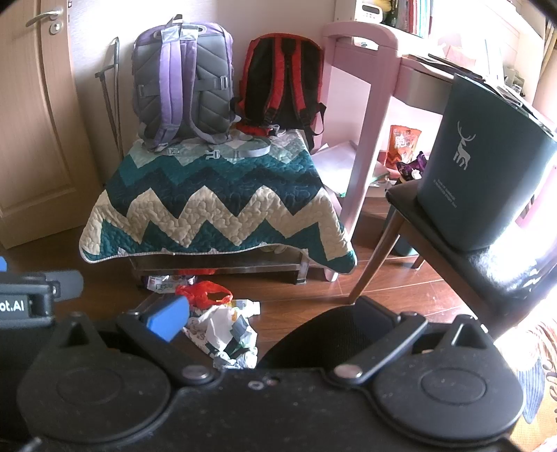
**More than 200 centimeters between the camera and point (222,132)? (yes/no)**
no

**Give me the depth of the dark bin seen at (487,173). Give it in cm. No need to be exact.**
30 centimeters

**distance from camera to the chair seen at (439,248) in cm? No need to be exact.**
45 centimeters

